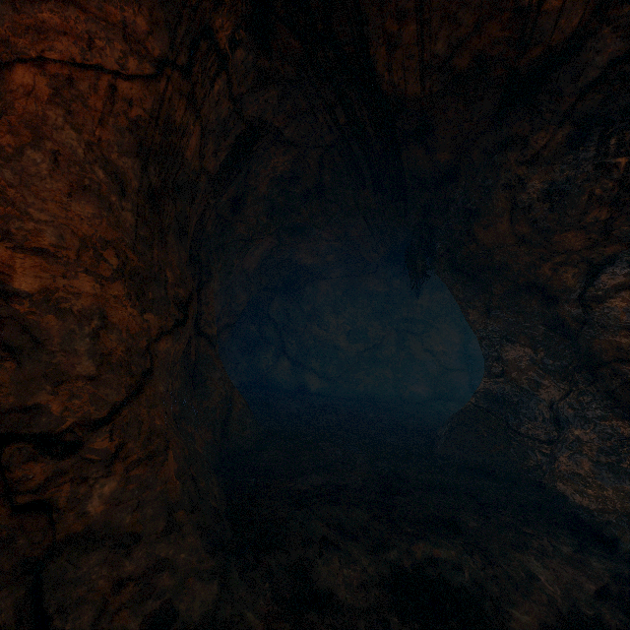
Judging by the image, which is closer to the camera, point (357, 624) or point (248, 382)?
point (357, 624)

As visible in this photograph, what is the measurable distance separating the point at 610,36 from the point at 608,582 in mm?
4637

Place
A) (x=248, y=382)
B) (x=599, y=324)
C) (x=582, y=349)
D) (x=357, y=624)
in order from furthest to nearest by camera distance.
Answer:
(x=248, y=382) → (x=582, y=349) → (x=599, y=324) → (x=357, y=624)

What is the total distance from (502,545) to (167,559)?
283cm

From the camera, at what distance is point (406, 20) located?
261 cm

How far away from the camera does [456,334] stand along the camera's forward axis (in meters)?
11.8

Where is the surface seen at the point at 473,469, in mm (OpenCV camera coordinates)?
(2470, 2394, 4895)

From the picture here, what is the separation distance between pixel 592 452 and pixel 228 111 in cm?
570

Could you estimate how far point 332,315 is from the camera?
11.2 m

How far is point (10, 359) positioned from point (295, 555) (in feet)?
7.88

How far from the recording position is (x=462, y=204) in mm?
5105

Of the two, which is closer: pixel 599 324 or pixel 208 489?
pixel 208 489

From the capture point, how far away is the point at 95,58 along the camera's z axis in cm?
203

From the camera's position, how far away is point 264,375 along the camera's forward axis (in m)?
10.8

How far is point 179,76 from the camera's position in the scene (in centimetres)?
251

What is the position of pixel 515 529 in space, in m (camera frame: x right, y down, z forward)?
(2.00, 2.14, 3.15)

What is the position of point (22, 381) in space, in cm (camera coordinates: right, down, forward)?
(-170, 39, 183)

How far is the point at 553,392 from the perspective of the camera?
4730mm

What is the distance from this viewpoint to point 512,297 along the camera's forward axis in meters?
5.32

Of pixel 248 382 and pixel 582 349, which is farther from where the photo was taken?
pixel 248 382

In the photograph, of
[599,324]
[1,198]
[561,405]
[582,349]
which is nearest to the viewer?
[1,198]

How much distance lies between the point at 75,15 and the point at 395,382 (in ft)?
35.2

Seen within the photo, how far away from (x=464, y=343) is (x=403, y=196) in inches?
303
